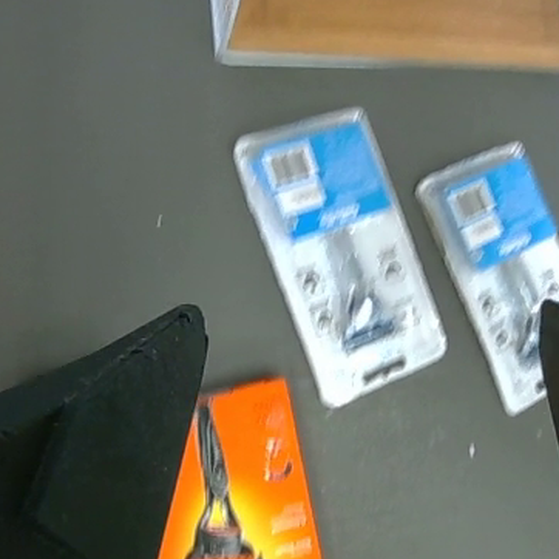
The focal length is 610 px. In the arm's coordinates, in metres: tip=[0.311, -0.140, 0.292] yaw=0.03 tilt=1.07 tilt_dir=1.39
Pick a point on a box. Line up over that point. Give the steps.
Box: pixel (240, 548)
Where the gripper would land: (229, 330)
Offset right in the picture ≈ 0.008 m
Offset up in the picture ≈ -0.137 m
Picture right, in the arm's axes = (cos(yaw), sin(yaw)) = (cos(0.03), sin(0.03)) = (1.000, 0.030)
Picture up, in the arm's axes = (-sin(yaw), cos(yaw)) = (-0.030, 1.000)
Move = offset right × picture right + offset up × picture up = 0.008 × (1.000, 0.030) + (-0.137) × (-0.030, 1.000) = (0.012, -0.137) m
Target = tip + move = (0.311, -0.140) + (0.012, -0.137) = (0.323, -0.277) m
Length of the move = √(0.012² + (-0.137)²) = 0.138 m
Lined up before moving (within 0.02 m)? 0.138 ≥ 0.02, so no
